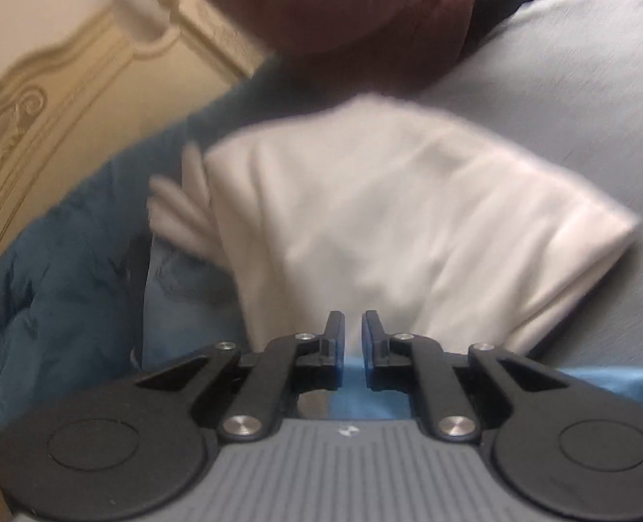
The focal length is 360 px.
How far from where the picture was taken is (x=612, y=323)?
16.4cm

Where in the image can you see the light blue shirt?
(635, 387)

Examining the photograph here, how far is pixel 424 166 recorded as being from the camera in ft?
0.83

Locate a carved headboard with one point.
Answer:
(50, 96)

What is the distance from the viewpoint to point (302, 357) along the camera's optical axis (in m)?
0.10

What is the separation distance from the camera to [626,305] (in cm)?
16.1

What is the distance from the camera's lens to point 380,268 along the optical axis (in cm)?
22.6

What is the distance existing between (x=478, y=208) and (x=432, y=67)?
0.36 meters

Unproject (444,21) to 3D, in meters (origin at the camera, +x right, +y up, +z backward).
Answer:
(0.174, 0.355, -0.426)

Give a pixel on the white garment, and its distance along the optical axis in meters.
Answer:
[390,213], 0.241 meters

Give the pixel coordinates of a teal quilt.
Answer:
(50, 252)

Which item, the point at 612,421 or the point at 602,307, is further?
the point at 602,307

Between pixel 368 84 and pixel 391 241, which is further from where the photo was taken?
pixel 368 84

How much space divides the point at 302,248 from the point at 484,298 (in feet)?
0.38

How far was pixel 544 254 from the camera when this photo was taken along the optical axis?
18.7 centimetres

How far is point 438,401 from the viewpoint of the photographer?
0.218ft

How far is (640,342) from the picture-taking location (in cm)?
14.2

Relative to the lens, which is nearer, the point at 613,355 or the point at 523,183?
the point at 613,355

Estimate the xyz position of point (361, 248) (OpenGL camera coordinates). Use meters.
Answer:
(0.026, 0.008, -0.231)

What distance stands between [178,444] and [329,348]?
5.6cm

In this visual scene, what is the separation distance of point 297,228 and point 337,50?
14.28 inches
